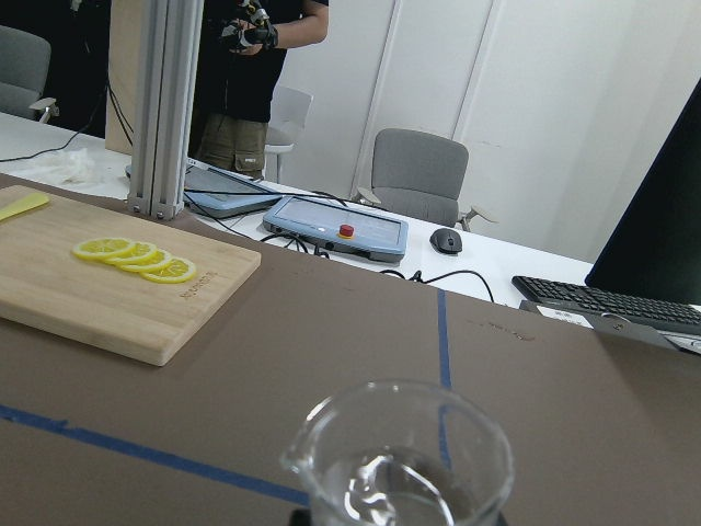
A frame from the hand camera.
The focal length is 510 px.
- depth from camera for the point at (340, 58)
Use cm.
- approx. 238.5 centimetres
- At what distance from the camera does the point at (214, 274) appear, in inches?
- approx. 21.2 inches
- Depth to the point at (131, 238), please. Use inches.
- approx. 22.6 inches
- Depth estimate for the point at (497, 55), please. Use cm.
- approx. 230.3 centimetres
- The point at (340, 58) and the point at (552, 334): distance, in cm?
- approx. 206.2 centimetres
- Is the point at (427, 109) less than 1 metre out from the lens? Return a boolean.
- false
